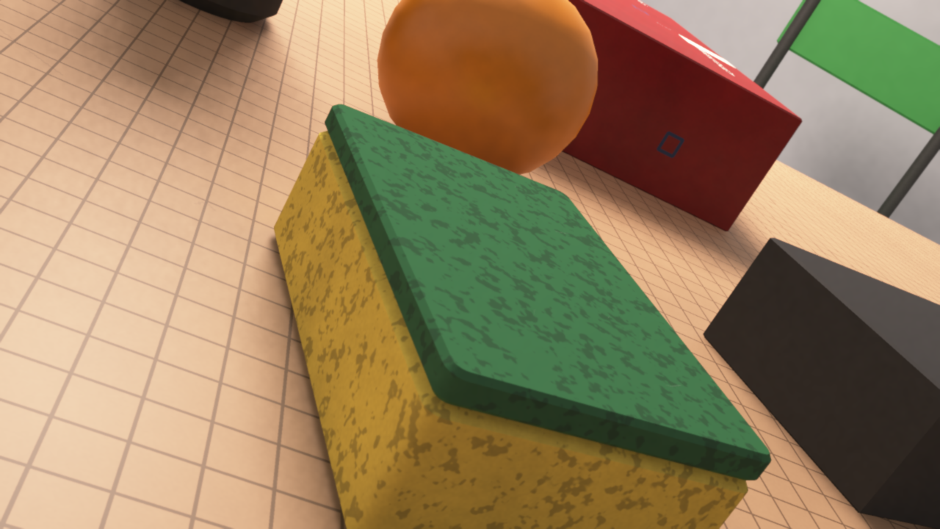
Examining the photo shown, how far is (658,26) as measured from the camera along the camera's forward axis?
52.1 centimetres

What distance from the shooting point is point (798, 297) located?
294 millimetres

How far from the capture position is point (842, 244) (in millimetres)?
622

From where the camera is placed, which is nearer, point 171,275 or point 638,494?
point 638,494

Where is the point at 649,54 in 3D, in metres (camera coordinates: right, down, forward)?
(0.080, -0.093, 0.437)

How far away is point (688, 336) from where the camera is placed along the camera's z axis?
31.6 cm

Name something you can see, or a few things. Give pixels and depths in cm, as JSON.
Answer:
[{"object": "sponge", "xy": [491, 351], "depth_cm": 14.8}]

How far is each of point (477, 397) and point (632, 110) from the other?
32.8cm

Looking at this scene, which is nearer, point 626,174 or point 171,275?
point 171,275

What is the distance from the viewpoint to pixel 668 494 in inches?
6.44

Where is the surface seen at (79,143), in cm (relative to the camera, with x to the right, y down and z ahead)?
(-8.8, -2.7, 22.2)

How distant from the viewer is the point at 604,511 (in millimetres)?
161

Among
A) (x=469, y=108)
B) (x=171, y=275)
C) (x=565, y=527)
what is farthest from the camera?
(x=469, y=108)

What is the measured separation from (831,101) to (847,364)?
8.840 ft

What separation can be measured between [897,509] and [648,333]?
0.122m

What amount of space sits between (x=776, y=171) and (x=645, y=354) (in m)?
0.625

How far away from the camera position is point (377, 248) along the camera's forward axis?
0.565 feet

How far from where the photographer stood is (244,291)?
20.1 cm
